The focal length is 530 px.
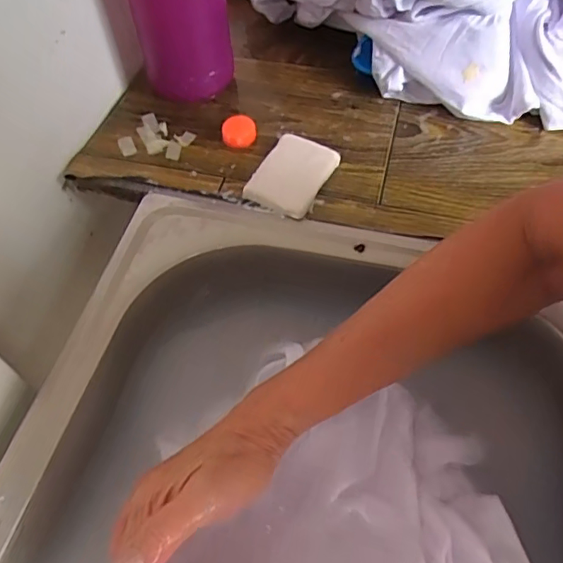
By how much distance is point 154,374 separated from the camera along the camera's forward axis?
0.42m

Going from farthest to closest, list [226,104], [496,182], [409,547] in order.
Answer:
[226,104] > [496,182] > [409,547]

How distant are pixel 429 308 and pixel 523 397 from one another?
0.497ft

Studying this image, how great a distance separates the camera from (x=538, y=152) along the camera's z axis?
480 mm

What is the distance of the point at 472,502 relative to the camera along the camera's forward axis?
1.190 ft

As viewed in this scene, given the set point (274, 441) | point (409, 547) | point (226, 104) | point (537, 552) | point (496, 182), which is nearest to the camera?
point (274, 441)

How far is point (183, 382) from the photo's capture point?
16.96 inches

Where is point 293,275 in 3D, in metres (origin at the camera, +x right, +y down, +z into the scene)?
(0.010, -0.005, 0.445)

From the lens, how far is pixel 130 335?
418mm

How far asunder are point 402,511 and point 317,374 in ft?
0.42

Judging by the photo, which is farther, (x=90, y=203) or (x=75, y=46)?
(x=90, y=203)

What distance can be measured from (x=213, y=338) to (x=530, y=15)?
1.308ft

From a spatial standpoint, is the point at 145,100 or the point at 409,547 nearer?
the point at 409,547

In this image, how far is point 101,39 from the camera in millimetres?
488

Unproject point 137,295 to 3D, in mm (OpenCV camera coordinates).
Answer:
(-113, 11, 417)

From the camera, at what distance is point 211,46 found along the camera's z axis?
505 mm

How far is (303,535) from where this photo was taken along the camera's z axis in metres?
0.36

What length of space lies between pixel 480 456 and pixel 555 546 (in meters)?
0.10

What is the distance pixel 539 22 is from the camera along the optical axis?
474 millimetres

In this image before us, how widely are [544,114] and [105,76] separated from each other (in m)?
0.41

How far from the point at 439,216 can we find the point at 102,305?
0.28 meters

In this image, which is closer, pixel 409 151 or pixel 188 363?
pixel 188 363

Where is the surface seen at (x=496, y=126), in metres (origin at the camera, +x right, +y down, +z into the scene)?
(0.203, -0.147, 0.500)
